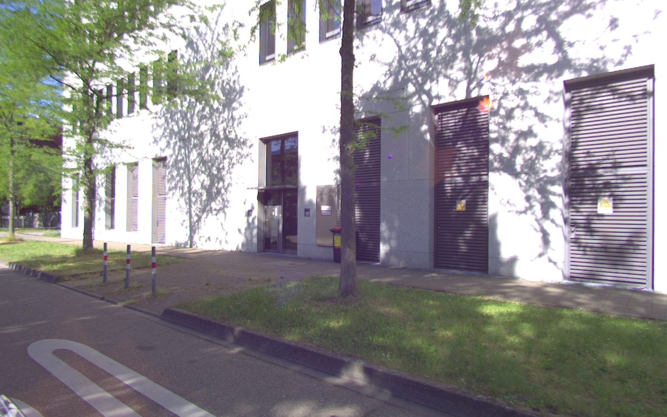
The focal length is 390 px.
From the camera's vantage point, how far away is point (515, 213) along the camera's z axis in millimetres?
9108

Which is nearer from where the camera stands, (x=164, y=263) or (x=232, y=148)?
(x=164, y=263)

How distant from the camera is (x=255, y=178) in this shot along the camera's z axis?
14.7m

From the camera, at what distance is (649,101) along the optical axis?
313 inches

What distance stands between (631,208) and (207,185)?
1426cm

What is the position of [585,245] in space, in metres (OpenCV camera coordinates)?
(5.30, 0.76, 8.52)

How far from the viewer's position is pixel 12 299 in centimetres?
777

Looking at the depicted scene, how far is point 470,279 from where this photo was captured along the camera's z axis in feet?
30.6

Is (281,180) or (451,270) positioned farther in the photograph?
(281,180)

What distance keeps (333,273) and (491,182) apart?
4.50m

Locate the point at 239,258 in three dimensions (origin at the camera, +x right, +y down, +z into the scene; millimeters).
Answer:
(-3441, 1759, 14058)

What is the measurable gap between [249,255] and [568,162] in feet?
35.0

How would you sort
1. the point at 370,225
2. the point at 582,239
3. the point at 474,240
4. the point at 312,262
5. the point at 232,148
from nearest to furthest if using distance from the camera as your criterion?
the point at 582,239 < the point at 474,240 < the point at 370,225 < the point at 312,262 < the point at 232,148

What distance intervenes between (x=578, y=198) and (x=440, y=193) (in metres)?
3.04

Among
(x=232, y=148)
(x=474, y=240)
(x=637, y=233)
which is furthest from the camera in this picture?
(x=232, y=148)

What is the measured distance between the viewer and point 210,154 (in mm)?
16670

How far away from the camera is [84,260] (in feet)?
43.0

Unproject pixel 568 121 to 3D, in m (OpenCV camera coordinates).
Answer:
(5.07, -1.84, 8.79)

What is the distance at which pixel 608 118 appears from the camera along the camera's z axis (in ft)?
27.4

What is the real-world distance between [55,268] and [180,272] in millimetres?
4073

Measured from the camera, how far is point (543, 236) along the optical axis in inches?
344

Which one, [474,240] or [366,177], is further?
[366,177]

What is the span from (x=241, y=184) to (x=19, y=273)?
7.57m
